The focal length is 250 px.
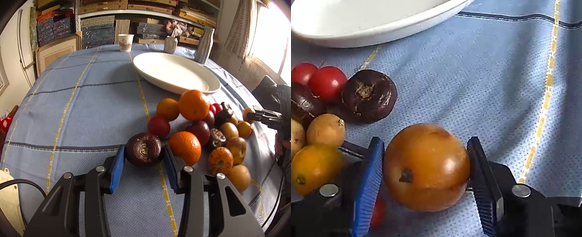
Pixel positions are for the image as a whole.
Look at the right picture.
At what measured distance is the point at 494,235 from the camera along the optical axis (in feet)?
0.243

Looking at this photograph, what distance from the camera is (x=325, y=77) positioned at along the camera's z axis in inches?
7.08

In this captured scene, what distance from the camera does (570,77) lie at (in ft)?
0.535

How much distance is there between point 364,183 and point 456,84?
4.53 inches

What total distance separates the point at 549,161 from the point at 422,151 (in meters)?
0.079

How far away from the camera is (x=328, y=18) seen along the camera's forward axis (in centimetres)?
26.6

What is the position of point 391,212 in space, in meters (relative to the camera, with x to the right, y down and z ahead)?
(-0.025, 0.055, 0.136)

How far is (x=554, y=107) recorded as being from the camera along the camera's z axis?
154 millimetres

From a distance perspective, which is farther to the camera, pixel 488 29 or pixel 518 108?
pixel 488 29

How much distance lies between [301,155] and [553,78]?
174 mm

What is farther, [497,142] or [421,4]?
[421,4]

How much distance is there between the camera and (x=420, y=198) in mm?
105

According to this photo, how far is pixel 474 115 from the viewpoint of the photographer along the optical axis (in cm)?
16.6

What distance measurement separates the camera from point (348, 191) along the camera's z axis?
0.083m

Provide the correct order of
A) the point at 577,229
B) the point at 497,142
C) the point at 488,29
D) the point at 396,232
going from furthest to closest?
the point at 488,29 > the point at 497,142 > the point at 396,232 > the point at 577,229

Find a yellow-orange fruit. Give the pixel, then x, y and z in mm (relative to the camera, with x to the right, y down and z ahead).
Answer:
[316, 167], at (-65, 29, 125)

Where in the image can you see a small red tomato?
[377, 212]

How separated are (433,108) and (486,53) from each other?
0.215ft

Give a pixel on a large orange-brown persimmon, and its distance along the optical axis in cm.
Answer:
[427, 167], 10.3 cm

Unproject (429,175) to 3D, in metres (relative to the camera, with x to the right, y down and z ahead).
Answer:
(-0.003, 0.024, 0.103)
